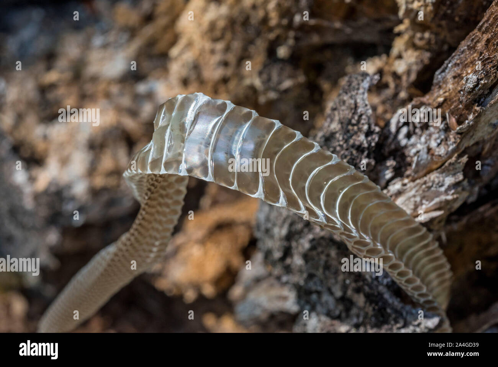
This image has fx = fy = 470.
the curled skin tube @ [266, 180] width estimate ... 2 centimeters.
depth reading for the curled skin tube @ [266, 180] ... 10 centimeters.
